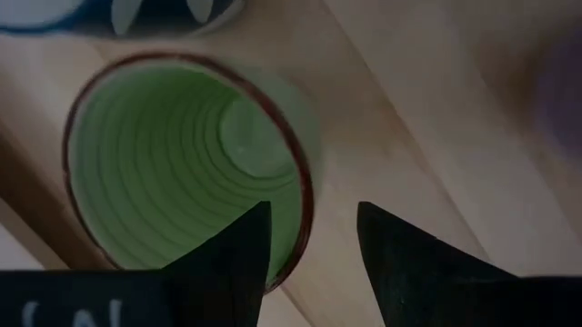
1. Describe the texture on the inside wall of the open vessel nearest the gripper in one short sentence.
Its inside wall has concentric ring-like ridges.
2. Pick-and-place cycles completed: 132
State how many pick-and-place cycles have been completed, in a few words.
132 cycles
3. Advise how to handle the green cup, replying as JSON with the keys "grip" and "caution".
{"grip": "close the jaws gently on the cup's wall", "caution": "avoid squeezing hard or dropping it, as it may be breakable"}
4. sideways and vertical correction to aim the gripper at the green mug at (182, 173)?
0.067 meters to the left and 0.001 meters up, then it's aligned.
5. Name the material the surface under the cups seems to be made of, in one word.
Wood
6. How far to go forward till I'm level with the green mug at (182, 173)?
Around 0.042 meters to go.
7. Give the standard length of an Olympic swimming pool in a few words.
50 metres
